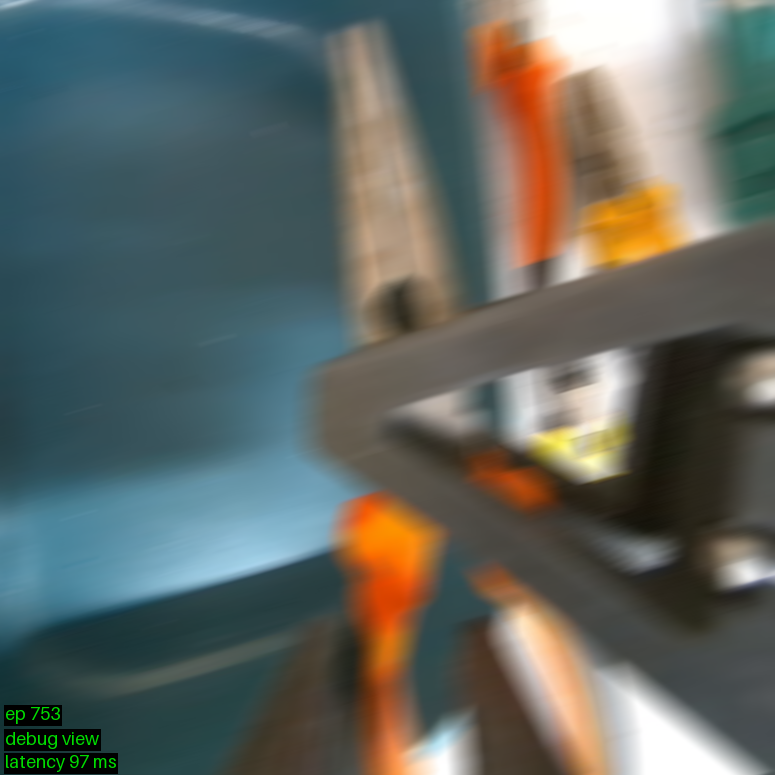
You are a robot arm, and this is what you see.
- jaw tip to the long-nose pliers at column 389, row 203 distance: 3.1 inches
